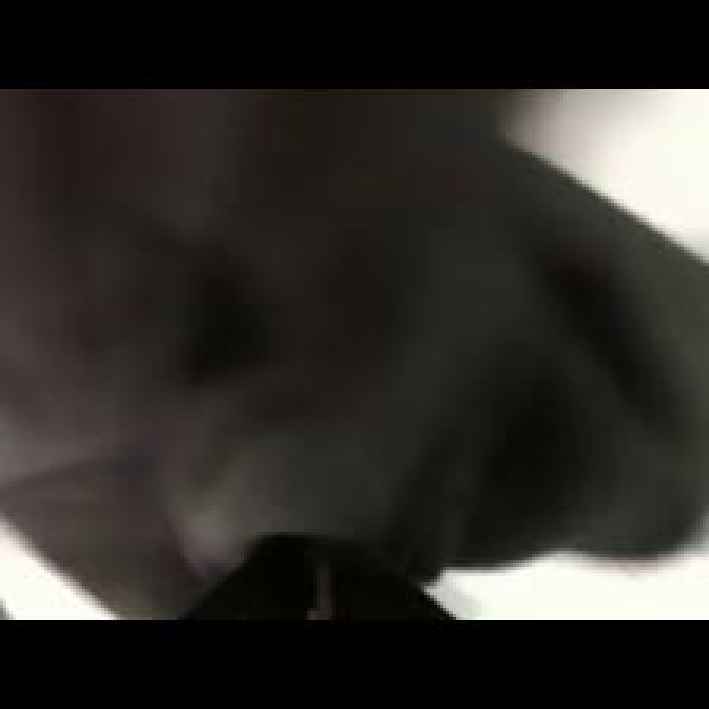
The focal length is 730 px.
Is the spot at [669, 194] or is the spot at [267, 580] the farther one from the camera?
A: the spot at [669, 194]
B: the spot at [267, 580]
B
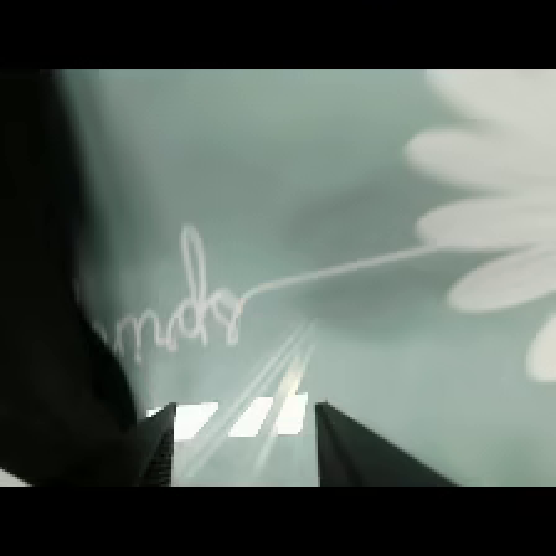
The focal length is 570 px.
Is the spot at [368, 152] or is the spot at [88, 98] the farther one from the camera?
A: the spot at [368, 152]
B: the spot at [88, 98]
B
